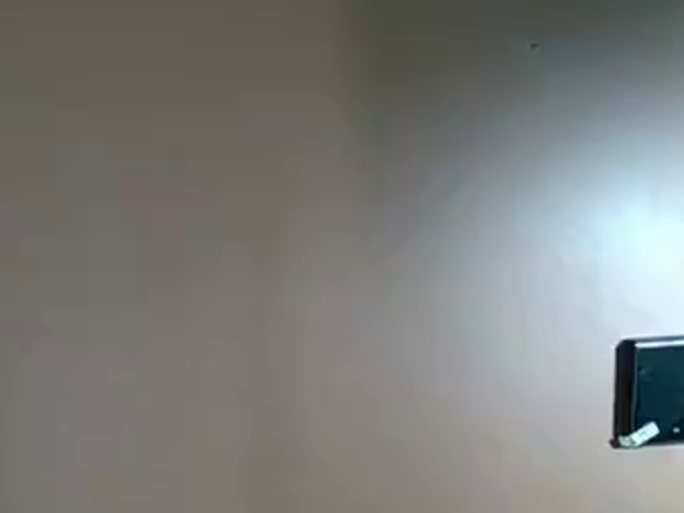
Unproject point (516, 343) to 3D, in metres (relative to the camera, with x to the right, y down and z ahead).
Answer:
(0.135, 0.069, 0.636)

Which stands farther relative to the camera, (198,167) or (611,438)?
(611,438)

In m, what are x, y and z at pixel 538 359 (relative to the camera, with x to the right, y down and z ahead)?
(0.154, 0.082, 0.639)

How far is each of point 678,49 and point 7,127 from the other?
49.9 cm

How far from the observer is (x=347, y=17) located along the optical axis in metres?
0.597

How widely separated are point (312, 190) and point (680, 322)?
310 mm

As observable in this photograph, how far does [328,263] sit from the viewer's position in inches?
24.08

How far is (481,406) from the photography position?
2.088 ft

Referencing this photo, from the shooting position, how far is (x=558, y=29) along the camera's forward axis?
619mm

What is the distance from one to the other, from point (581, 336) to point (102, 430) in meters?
0.385

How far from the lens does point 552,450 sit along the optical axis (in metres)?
0.647

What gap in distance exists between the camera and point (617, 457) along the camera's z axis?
0.654 m

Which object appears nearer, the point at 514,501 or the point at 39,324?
the point at 39,324

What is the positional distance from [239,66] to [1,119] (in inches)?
7.06

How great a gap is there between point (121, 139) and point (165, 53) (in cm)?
7.0

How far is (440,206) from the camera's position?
0.619 m

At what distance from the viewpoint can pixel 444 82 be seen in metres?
0.610

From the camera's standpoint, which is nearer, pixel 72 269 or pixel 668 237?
pixel 72 269

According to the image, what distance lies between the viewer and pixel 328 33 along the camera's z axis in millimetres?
596

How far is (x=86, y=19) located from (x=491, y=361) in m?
0.399

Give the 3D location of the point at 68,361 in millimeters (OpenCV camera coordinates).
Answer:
(-213, 81, 592)
